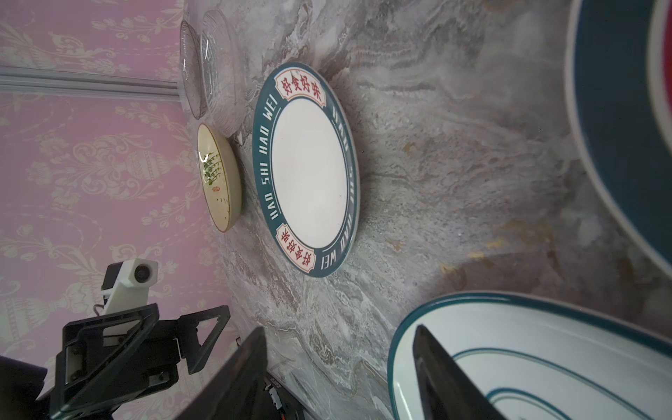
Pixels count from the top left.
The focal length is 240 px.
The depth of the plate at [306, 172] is 22.6 centimetres.
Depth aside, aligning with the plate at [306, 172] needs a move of 2.7 centimetres left and 1.1 centimetres up.
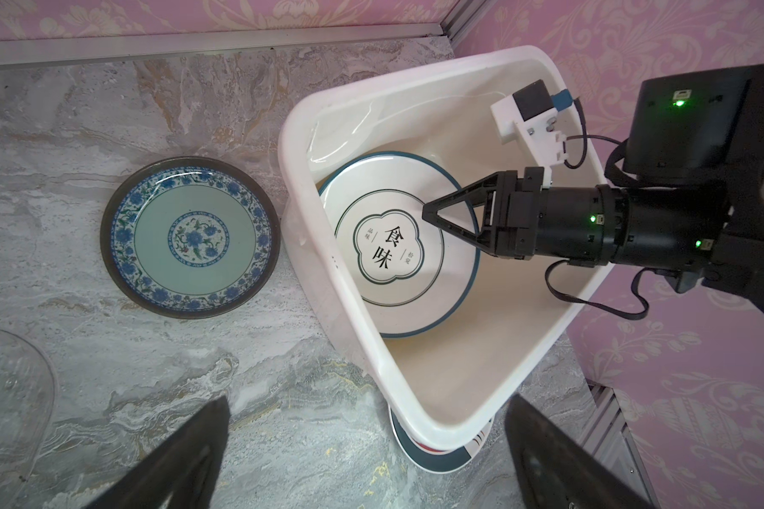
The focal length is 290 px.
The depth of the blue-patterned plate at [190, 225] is 29.1 centimetres.
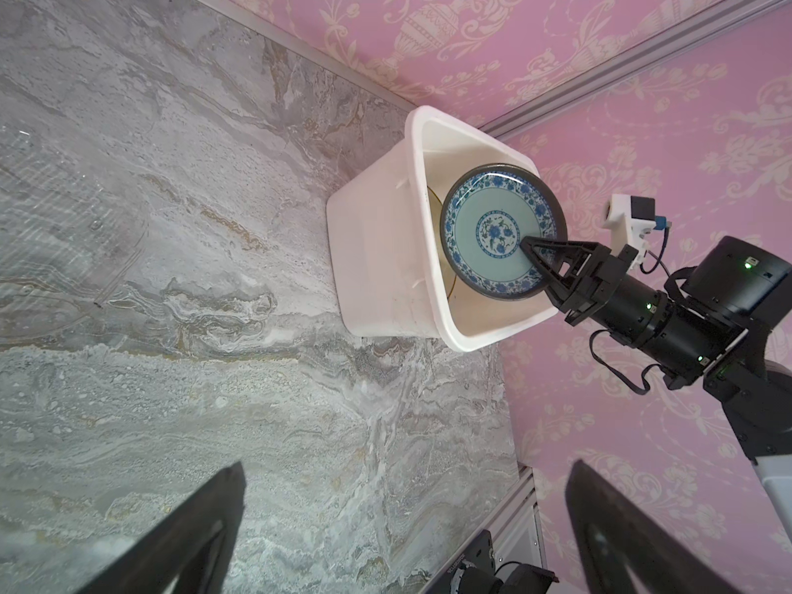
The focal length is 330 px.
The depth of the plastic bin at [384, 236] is 35.6 centimetres.
